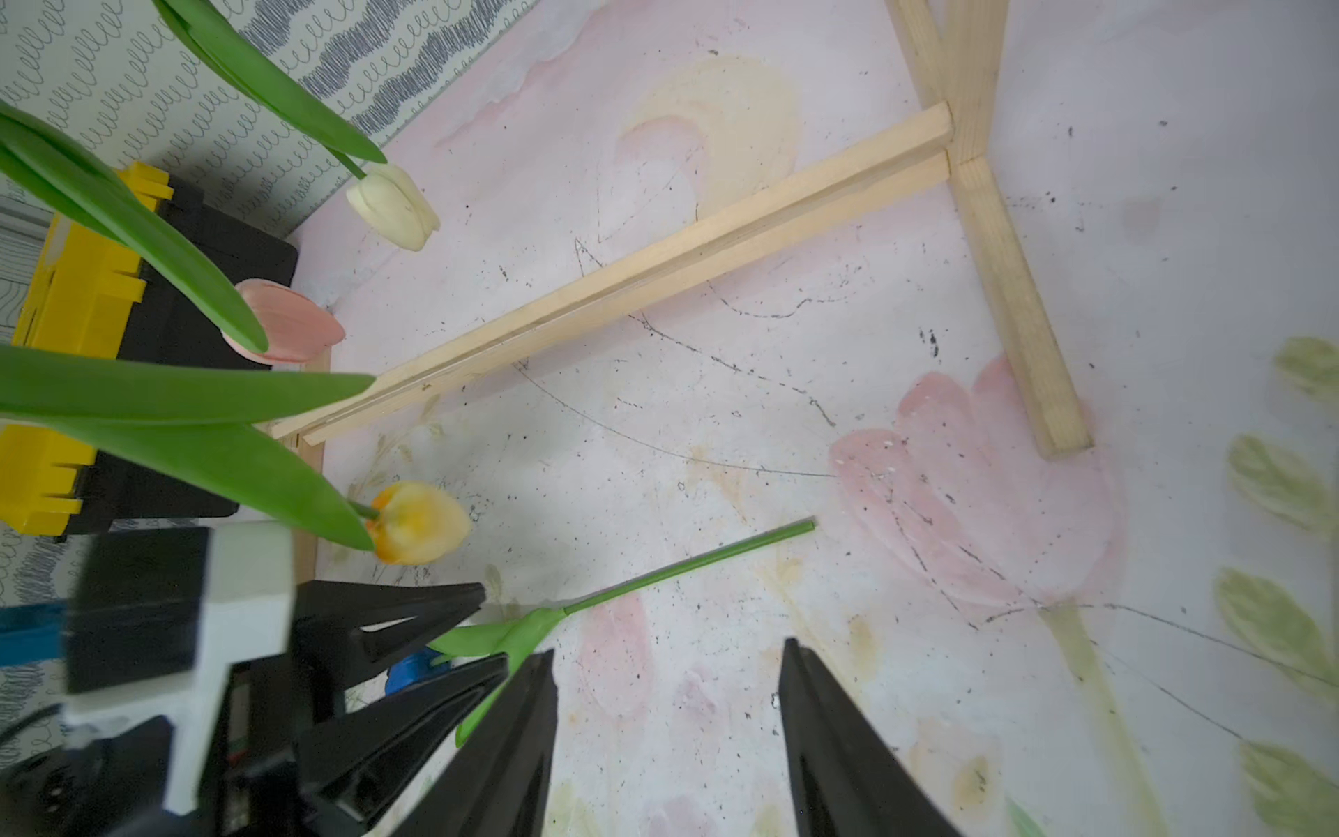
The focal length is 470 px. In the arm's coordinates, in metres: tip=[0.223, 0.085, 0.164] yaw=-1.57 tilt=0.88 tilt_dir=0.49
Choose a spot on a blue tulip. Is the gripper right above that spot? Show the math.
Blue tulip: at (689, 566)
Where the gripper would land: (824, 609)
Offset right in the picture ~ -0.072 m
Offset up in the picture ~ 0.018 m
Picture right, in the arm's axes = (cos(yaw), sin(yaw)) = (cos(-1.57), sin(-1.57)) = (0.001, -1.000)
Picture up, in the arm's axes = (-sin(yaw), cos(yaw)) = (1.000, 0.001)
Move = offset right * picture right + offset up * picture up = -0.072 * (0.001, -1.000) + 0.018 * (1.000, 0.001) = (0.018, 0.072) m
Goal = tip + move = (0.223, 0.085) + (0.018, 0.072) = (0.241, 0.157) m
Distance to move = sqrt(0.018**2 + 0.072**2) = 0.074 m
Lined up (within 0.02 m)? 0.074 >= 0.02, so no
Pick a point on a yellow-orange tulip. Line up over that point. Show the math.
Yellow-orange tulip: at (417, 522)
Where the gripper would land: (824, 609)
Offset right in the picture ~ -0.143 m
Offset up in the picture ~ 0.034 m
Picture right, in the arm's axes = (cos(yaw), sin(yaw)) = (cos(-1.57), sin(-1.57)) = (0.001, -1.000)
Picture up, in the arm's axes = (-sin(yaw), cos(yaw)) = (1.000, 0.001)
Move = offset right * picture right + offset up * picture up = -0.143 * (0.001, -1.000) + 0.034 * (1.000, 0.001) = (0.034, 0.143) m
Goal = tip + move = (0.223, 0.085) + (0.034, 0.143) = (0.257, 0.228) m
Distance to move = sqrt(0.034**2 + 0.143**2) = 0.147 m
Lined up to begin with (within 0.02 m)? 0.147 >= 0.02, so no
